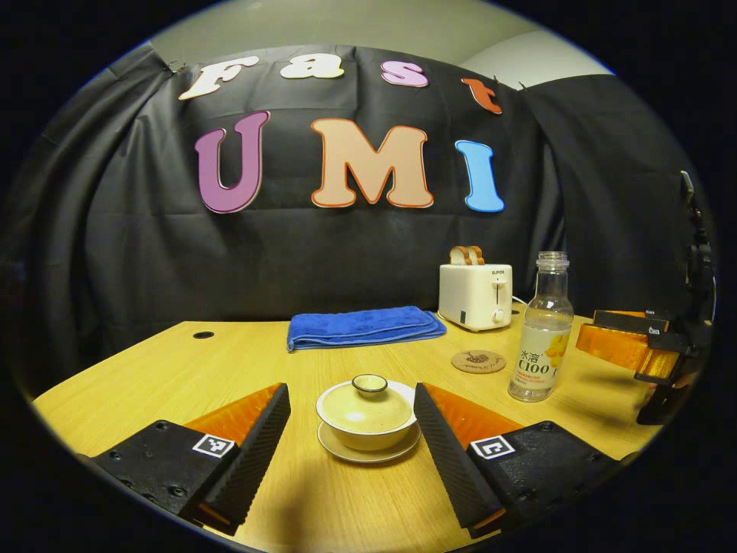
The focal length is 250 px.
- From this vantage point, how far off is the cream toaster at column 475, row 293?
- About 19.0 in.
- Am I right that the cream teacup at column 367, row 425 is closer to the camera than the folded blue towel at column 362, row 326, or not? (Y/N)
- Y.
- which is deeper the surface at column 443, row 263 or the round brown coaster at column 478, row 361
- The surface at column 443, row 263.
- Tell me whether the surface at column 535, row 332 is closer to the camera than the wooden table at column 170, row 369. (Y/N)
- Y.
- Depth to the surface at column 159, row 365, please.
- About 10.7 in.
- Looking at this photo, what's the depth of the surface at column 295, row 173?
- About 22.8 in.
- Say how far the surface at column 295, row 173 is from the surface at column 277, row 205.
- About 4.4 in.
